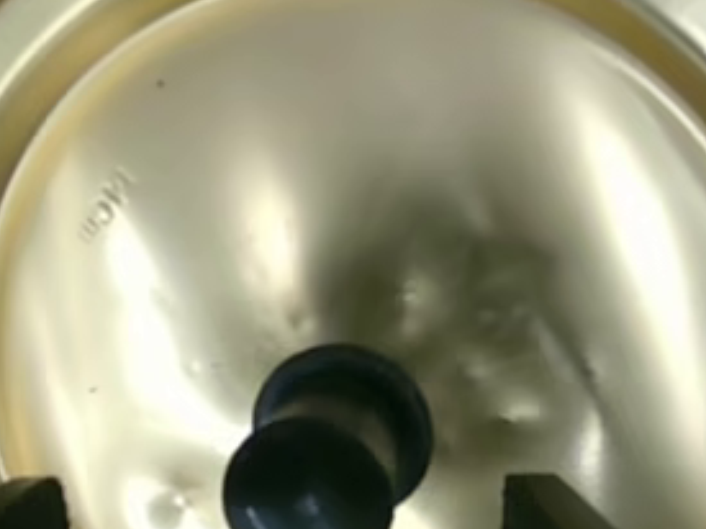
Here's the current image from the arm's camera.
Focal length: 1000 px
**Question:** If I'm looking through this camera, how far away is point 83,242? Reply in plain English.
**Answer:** The estimated depth of point 83,242 from the camera is 6.3 inches.

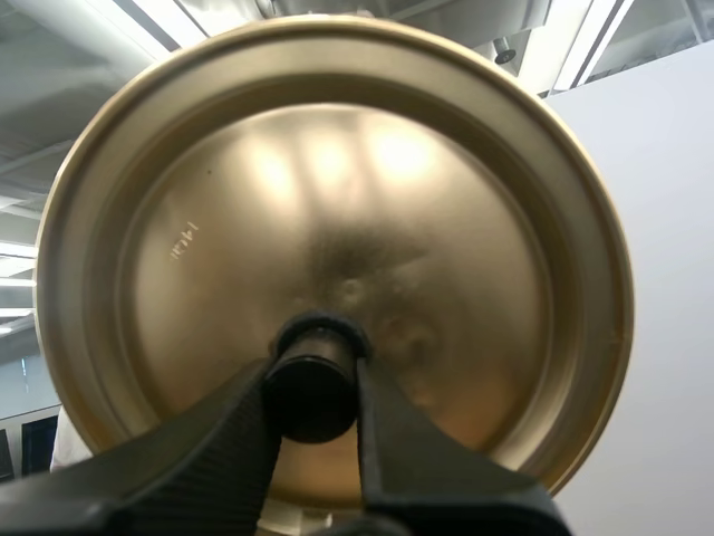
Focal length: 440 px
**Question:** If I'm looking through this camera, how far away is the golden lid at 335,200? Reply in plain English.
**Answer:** The estimated depth of the golden lid at 335,200 from the camera is 5.6 inches.

